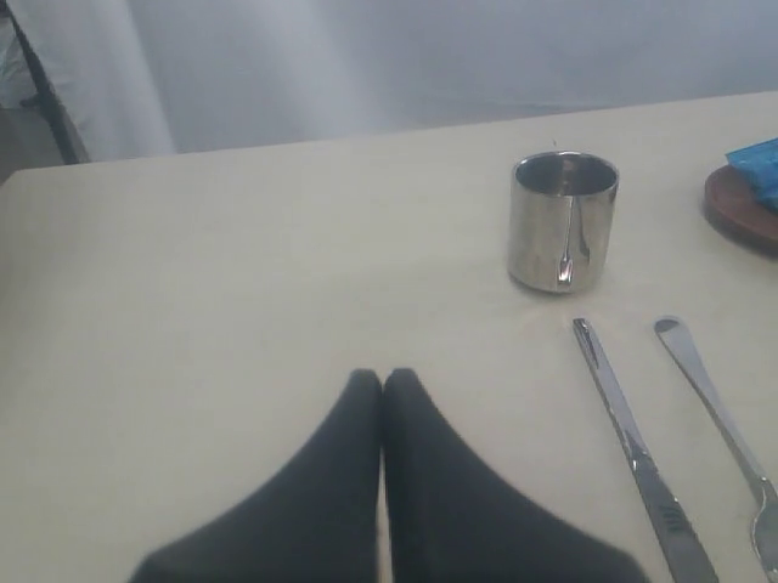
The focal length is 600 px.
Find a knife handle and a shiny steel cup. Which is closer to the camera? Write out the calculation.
Knife handle: at (682, 547), depth ≈ 26.9 cm
Shiny steel cup: at (552, 209), depth ≈ 37.8 cm
Compare the depths: 26.9 < 37.8
Closer to the camera: knife handle
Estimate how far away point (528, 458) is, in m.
0.31
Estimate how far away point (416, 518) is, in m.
0.07
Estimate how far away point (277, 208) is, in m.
0.56
